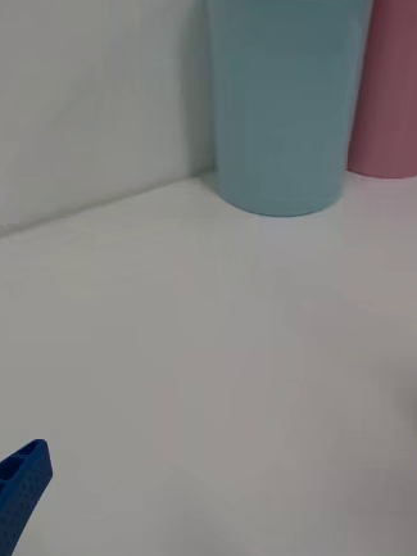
Q: Estimate the real-world distance between the spot at (232, 297) and the light blue bin @ (288, 81). Measure in inches. Return JSON.
A: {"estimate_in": 8.1}
Q: Estimate the real-world distance between the spot at (67, 470) and the spot at (325, 542). Measure in inches. Return JSON.
A: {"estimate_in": 6.4}
Q: Estimate the real-world distance between the spot at (146, 301) and the spot at (105, 99). Measure in inches. Return JSON.
A: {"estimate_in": 9.0}
Q: Estimate the real-world distance between the spot at (397, 229) and the spot at (46, 351). Measure in inches. Return JSON.
A: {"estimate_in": 14.3}
Q: Distance of the light blue bin @ (288, 81) from the lens (inches)? Return JSON.
A: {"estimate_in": 18.5}
